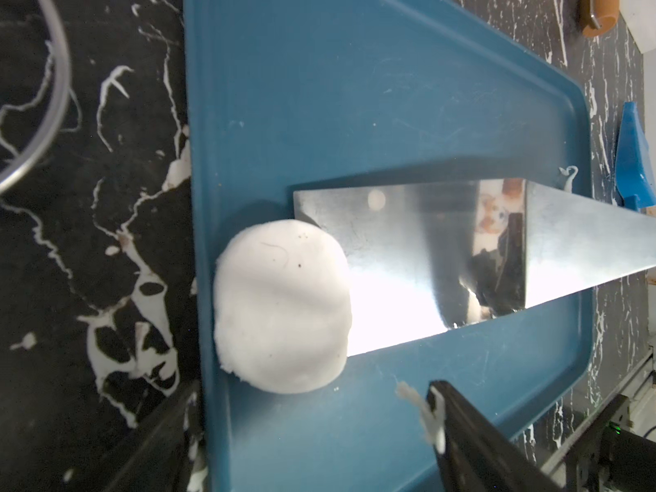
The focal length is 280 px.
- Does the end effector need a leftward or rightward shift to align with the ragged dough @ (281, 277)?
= left
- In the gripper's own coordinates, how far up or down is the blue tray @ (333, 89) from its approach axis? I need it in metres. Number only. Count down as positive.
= -0.089
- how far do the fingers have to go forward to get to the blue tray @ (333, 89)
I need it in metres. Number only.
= 0.082
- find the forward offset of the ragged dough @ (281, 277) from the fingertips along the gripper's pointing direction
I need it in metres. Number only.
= 0.020
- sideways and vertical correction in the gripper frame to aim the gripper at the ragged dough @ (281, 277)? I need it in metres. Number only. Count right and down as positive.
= -0.013, -0.032
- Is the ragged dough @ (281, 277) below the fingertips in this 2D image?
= no
